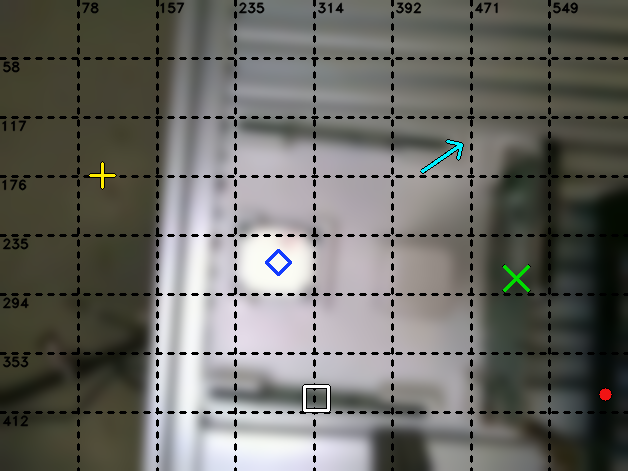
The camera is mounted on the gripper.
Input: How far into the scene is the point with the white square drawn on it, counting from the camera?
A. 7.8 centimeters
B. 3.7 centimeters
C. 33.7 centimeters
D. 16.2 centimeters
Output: C. 33.7 centimeters
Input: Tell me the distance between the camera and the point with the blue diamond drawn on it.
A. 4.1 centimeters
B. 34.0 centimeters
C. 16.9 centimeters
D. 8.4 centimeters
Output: B. 34.0 centimeters
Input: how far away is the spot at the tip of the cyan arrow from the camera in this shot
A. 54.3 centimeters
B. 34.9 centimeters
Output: B. 34.9 centimeters
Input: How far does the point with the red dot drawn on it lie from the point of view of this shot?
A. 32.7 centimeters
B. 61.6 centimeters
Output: A. 32.7 centimeters
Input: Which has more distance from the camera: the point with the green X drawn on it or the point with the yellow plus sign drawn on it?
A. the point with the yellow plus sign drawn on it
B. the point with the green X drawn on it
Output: A. the point with the yellow plus sign drawn on it
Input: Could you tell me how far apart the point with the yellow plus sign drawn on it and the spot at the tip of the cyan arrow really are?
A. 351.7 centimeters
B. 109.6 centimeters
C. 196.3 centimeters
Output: B. 109.6 centimeters
